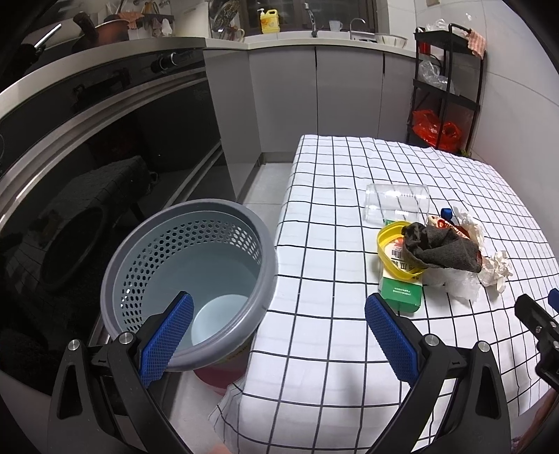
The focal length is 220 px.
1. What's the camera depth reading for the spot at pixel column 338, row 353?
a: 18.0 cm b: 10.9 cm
a
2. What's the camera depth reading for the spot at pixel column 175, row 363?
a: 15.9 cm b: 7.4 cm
a
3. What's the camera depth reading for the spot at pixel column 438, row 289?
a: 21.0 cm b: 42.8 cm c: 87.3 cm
a
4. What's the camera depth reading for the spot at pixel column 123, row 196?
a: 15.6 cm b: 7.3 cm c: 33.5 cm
c
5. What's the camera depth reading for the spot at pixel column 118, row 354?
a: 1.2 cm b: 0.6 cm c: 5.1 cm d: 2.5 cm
c
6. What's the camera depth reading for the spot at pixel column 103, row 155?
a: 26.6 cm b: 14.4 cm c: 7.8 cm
a
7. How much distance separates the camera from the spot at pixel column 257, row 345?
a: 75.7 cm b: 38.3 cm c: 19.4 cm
c
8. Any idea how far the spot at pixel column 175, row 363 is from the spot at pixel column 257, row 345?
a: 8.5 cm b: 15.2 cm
a
